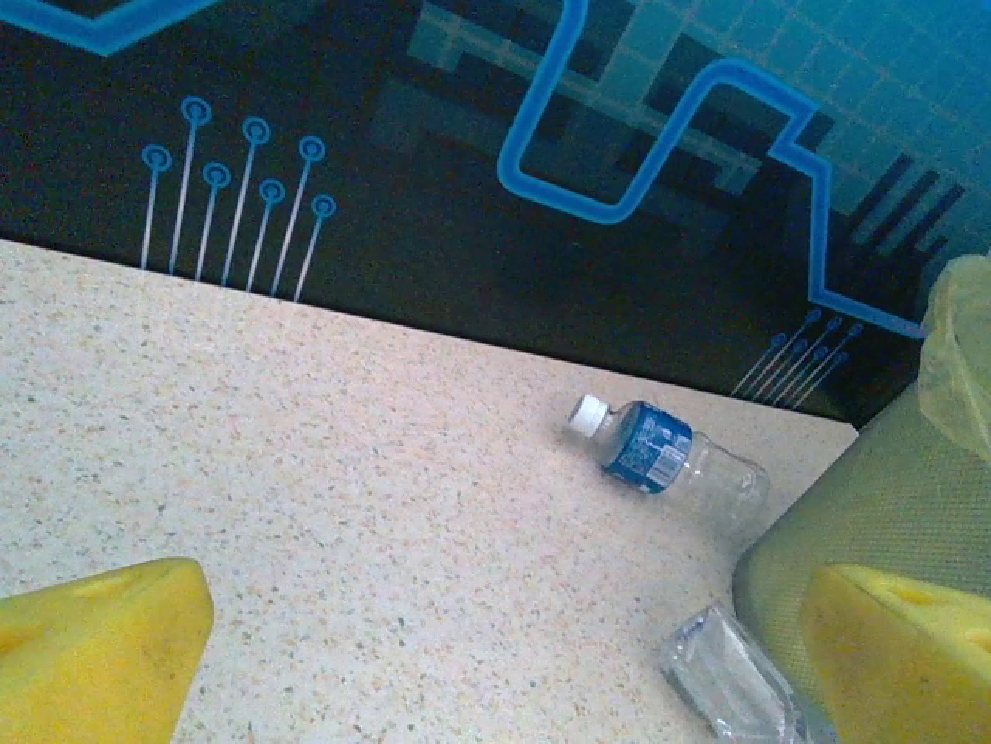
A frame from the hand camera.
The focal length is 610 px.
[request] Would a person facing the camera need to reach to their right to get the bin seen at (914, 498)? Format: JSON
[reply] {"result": "no"}
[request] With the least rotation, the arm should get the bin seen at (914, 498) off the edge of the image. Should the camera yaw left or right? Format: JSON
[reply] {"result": "left"}
